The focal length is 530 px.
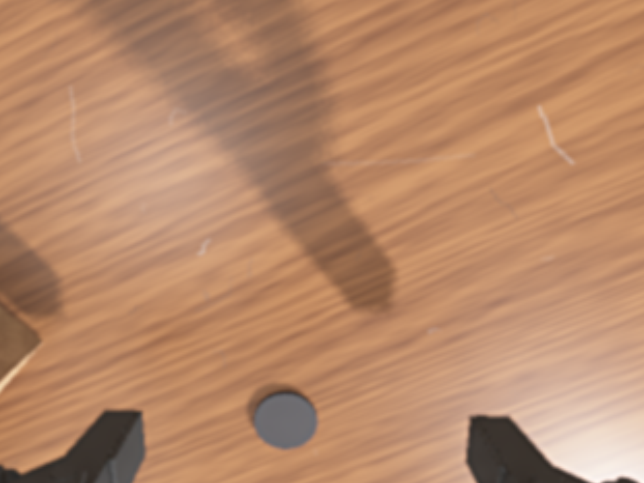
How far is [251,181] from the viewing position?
0.141 metres

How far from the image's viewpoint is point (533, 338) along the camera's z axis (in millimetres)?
157

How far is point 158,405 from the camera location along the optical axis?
0.513ft

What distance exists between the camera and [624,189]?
14.7 centimetres

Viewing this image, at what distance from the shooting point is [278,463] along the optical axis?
0.163 metres

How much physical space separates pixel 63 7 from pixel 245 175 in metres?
0.060

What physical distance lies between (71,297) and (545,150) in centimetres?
13.6

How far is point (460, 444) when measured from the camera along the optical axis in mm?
165

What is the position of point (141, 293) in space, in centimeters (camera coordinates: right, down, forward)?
(-5.2, 1.5, 14.7)

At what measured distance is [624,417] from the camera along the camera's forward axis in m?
0.165

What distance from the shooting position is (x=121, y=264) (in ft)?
0.476

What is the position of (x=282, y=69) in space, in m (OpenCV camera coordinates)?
(-0.011, -0.043, 0.135)

